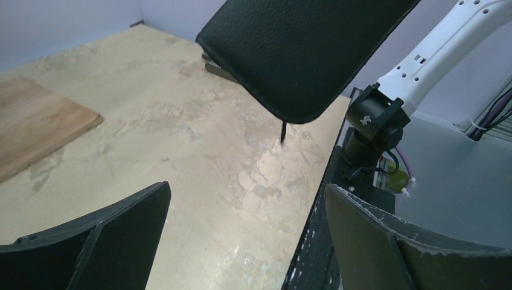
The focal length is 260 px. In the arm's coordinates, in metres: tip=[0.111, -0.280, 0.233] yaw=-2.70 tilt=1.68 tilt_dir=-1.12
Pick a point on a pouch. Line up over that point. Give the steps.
Pouch: at (302, 54)
Where the gripper would land: below the image
Error right in the image ≈ 0.026 m
Error up in the image ≈ 0.052 m
Image right, in the arm's axes = (cos(yaw), sin(yaw)) = (cos(-2.70), sin(-2.70)) = (-0.904, -0.427)
Image up, in the arm's axes = (-sin(yaw), cos(yaw)) = (0.427, -0.904)
Move = error right × image right + error up × image up = 0.026 × (-0.904, -0.427) + 0.052 × (0.427, -0.904) = (-0.001, -0.058) m
Target = tip + move = (0.111, -0.280) + (-0.001, -0.058) = (0.110, -0.338) m
Distance to move = √((-0.001)² + (-0.058)²) = 0.058 m
Lined up already (within 0.02 m)? 0.058 ≥ 0.02, so no
